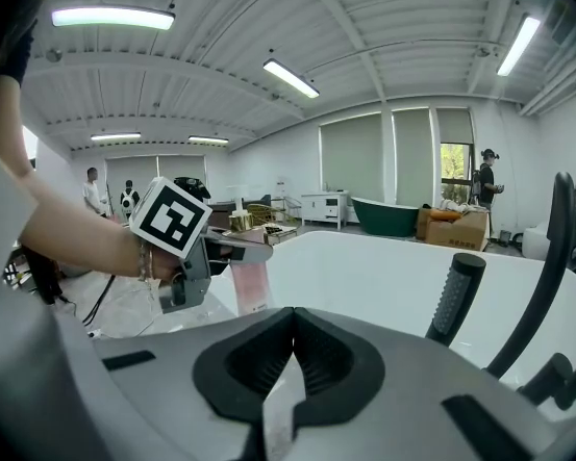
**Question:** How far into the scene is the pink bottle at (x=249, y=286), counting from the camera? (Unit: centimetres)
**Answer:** About 24 centimetres.

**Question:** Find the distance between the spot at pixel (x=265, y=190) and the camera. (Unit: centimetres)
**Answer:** Close to 497 centimetres.

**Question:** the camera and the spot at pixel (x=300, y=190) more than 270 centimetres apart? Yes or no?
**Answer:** yes

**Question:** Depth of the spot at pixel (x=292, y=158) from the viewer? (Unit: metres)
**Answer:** Estimated at 4.11 metres.

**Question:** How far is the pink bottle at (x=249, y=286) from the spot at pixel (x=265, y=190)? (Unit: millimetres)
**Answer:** That's roughly 4970 millimetres.

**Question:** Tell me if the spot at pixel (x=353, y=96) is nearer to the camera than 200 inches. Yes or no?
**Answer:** yes

